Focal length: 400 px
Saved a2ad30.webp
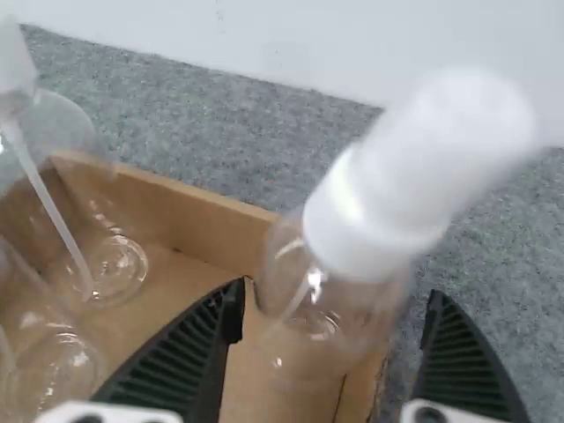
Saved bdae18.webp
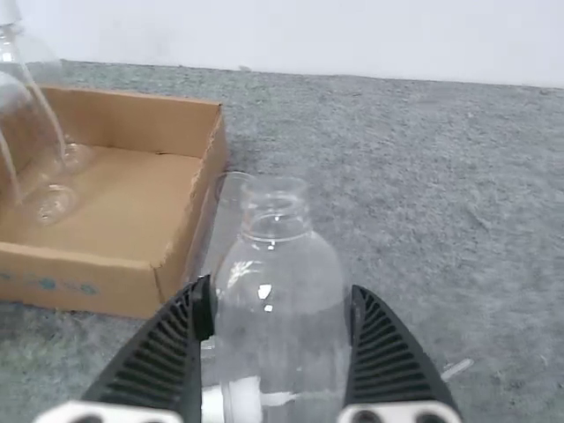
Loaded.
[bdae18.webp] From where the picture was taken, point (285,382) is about 12 centimeters away.
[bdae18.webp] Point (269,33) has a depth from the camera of 43 centimeters.
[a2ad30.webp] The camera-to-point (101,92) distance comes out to 30 centimeters.
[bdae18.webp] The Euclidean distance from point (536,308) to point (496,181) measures 13 centimeters.
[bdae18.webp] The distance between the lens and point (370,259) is 28 centimeters.
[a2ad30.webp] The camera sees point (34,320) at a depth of 19 centimeters.
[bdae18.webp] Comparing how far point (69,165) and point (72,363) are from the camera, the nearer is point (72,363).
